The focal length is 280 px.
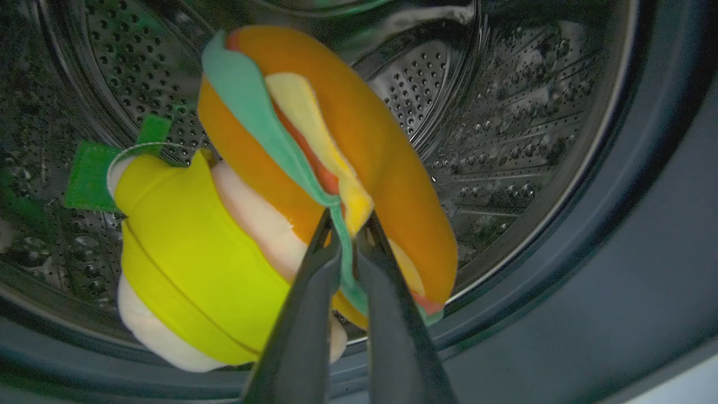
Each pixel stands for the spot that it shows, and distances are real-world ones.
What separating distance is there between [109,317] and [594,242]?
29.2 centimetres

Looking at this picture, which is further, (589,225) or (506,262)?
(506,262)

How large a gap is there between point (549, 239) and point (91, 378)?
270 millimetres

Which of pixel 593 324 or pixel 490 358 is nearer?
pixel 593 324

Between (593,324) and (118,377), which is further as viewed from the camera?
(118,377)

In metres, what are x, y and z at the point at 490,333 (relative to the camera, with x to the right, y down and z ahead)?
(0.080, 0.072, 0.165)

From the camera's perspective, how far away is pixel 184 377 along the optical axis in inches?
7.07

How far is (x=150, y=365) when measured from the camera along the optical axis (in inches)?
6.98

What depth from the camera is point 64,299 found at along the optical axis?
0.17m

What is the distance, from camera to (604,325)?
0.398 feet

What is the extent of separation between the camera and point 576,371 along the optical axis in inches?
4.94

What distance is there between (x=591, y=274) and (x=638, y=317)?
0.079 feet

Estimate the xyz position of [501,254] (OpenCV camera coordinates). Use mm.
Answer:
(86, 25, 165)

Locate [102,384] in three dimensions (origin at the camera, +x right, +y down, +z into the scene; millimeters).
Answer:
(-151, 101, 153)

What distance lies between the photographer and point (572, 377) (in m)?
0.13

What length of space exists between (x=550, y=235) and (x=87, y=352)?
27.7cm

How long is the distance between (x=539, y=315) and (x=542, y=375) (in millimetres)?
30

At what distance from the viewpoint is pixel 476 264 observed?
178mm

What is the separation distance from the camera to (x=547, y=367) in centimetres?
13.5

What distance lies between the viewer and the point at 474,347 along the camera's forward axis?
16.8cm

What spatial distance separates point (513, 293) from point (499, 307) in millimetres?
13
